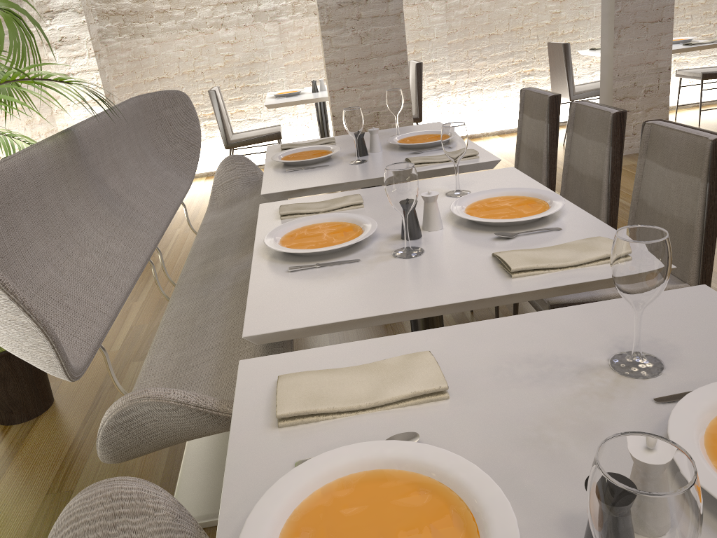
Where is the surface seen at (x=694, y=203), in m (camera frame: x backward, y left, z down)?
(-1.85, -1.00, -0.12)

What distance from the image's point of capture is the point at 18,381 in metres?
2.40

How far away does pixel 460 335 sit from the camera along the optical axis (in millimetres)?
1168

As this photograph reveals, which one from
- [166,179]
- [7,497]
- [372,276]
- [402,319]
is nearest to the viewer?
[402,319]

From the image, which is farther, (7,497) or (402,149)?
(402,149)

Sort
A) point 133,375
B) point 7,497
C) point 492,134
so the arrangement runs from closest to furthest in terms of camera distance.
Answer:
1. point 7,497
2. point 133,375
3. point 492,134

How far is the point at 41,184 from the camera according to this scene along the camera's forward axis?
1.85 meters

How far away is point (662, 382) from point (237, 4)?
5.68 metres

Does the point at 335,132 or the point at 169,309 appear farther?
the point at 335,132

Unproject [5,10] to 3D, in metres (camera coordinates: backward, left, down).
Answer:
(-2.09, 1.19, -0.78)

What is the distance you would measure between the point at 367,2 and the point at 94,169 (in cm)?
287

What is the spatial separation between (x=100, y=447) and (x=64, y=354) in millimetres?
210

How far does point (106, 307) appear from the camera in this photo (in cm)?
180

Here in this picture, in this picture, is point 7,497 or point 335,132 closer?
point 7,497

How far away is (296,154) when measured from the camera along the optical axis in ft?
9.43

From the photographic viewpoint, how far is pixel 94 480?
208cm

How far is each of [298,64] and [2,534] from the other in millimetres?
4953

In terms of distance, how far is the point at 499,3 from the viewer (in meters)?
6.09

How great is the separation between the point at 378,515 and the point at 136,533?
0.45 m

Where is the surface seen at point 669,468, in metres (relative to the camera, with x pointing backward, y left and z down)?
(-0.52, -0.26, 0.19)

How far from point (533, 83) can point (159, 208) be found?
4.78 meters

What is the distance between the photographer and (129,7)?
5723 millimetres

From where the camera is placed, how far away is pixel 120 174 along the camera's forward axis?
103 inches
